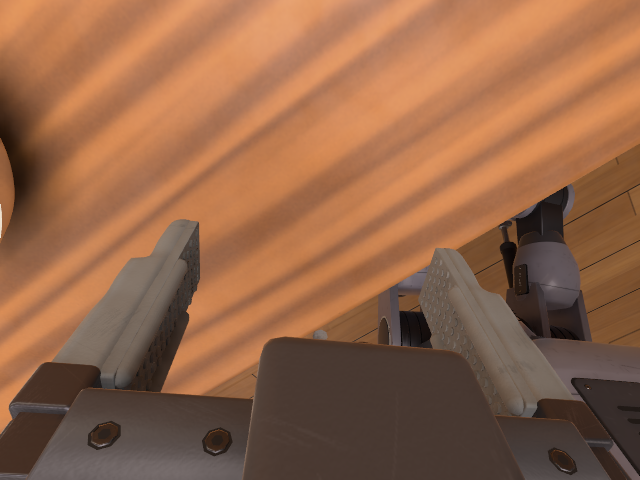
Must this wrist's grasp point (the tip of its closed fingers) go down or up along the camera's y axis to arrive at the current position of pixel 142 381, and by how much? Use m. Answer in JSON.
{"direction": "down", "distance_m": 0.027}

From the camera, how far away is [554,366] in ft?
1.320

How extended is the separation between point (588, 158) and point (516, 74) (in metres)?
0.104

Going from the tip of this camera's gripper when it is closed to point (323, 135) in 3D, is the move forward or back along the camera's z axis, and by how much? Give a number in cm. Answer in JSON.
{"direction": "forward", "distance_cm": 14.9}

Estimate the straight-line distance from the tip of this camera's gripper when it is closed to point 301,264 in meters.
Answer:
0.211

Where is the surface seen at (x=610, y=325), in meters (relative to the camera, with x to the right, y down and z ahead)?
(1.265, 0.372, 1.644)

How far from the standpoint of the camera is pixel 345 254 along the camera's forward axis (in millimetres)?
364

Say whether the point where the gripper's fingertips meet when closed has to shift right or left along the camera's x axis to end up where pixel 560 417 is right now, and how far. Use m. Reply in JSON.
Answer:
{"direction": "right", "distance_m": 0.057}

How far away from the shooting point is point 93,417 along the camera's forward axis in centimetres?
6.3

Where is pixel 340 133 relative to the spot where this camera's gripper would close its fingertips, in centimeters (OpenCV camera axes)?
(1.8, -9.6, 14.9)

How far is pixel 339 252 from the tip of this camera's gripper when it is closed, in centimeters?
20.6

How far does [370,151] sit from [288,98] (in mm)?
79

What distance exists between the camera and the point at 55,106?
0.951 ft

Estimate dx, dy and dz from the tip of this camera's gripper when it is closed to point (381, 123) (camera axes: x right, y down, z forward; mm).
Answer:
(51, -103, 146)

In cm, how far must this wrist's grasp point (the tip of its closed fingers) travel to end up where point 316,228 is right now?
19.2

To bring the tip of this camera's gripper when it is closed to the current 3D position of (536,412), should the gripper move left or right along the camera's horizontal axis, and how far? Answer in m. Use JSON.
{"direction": "right", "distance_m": 0.054}

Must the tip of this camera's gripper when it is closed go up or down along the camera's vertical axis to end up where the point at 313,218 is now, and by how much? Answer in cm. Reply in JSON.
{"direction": "up", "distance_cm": 2.9}

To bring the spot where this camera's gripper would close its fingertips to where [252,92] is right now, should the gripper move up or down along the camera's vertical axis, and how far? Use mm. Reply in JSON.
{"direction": "up", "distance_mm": 123}

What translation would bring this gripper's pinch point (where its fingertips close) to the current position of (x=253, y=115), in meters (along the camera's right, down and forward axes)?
(-0.051, -0.108, 0.140)

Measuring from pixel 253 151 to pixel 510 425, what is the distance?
0.278 meters
